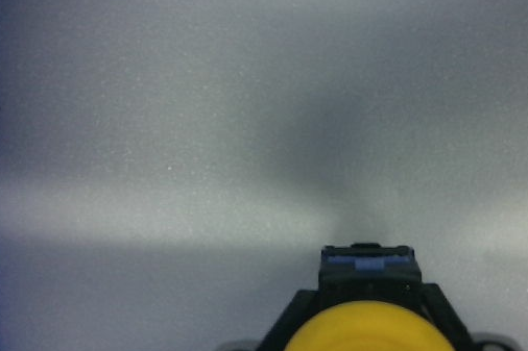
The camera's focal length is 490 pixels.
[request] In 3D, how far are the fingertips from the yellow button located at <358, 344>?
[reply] about 6cm
